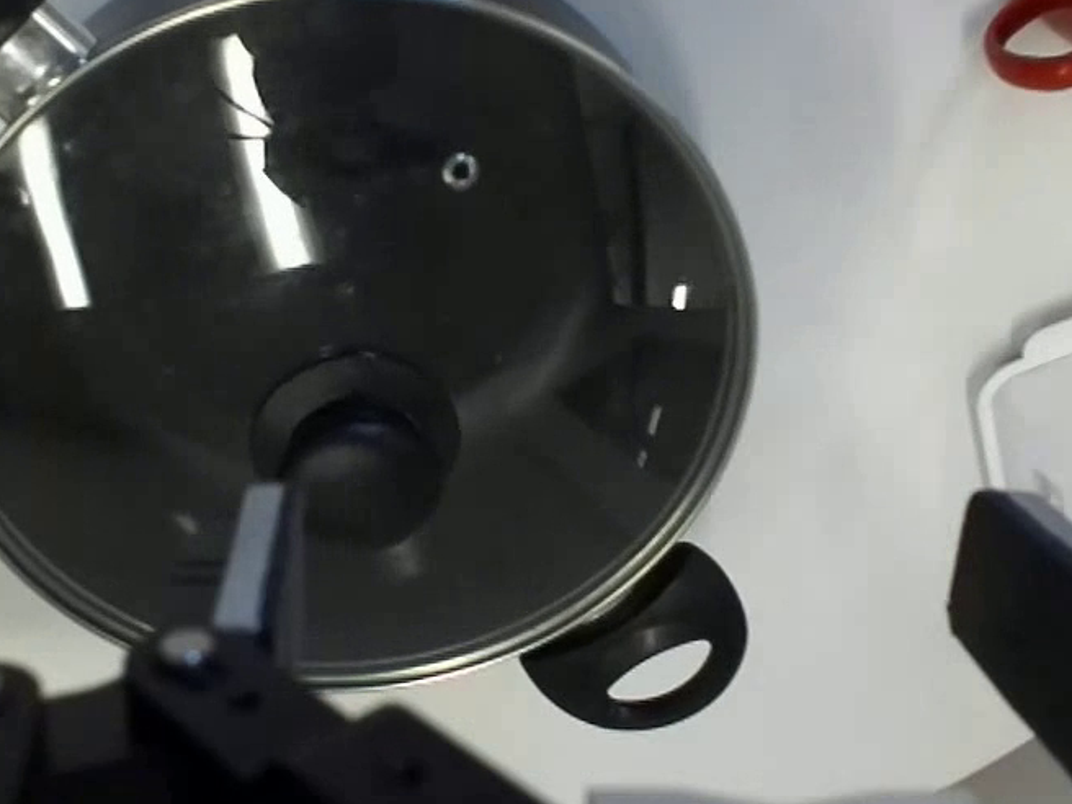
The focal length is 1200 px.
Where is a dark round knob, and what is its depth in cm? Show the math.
Location: (365, 461)
Edges: (287, 450), (436, 499)
Size in the image = √((436 - 287)² + (499 - 450)²) = 157 px
Physical size ≈ 4.2 cm
Distance from the camera = focal length · physical size / size in the image = 1200 · 4.2 / 157 = 32.1 cm
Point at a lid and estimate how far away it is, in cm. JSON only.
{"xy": [342, 262], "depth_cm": 33.4}
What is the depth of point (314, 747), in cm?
9.6
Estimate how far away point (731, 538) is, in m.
0.54
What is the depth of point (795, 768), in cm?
63.5
